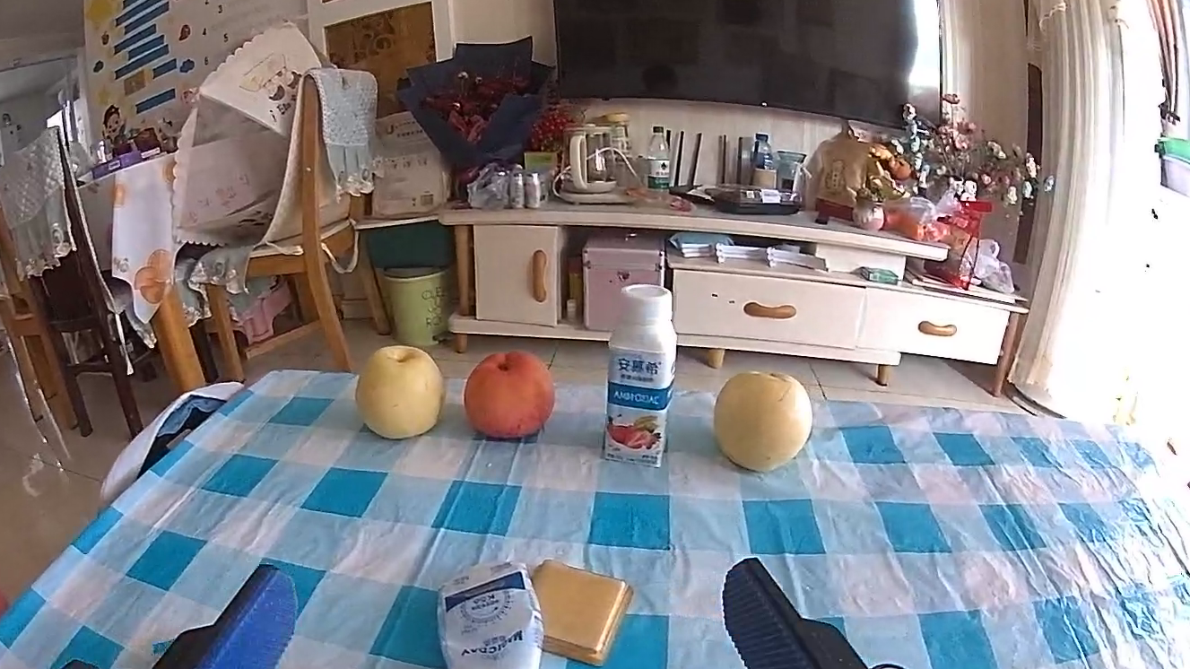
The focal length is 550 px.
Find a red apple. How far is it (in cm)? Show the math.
Location: (508, 392)
Edges: (464, 395), (553, 395)
Span in pixels = 553 - 464 = 89 px
Real span ~ 7.5 cm
Depth = focal length * real span / span in pixels = 550 * 7.5 / 89 = 46.3 cm
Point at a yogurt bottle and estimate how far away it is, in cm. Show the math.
Location: (642, 343)
Edges: (608, 371), (673, 377)
Span in pixels = sqrt((673 - 608)**2 + (377 - 371)**2) = 65 px
Real span ~ 4.8 cm
Depth = focal length * real span / span in pixels = 550 * 4.8 / 65 = 40.6 cm
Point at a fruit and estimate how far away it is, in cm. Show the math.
Location: (398, 387)
Edges: (399, 345), (399, 438)
Span in pixels = 438 - 345 = 93 px
Real span ~ 8.1 cm
Depth = focal length * real span / span in pixels = 550 * 8.1 / 93 = 47.9 cm
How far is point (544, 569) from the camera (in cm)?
33.2
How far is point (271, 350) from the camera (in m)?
1.855
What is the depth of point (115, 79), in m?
1.772
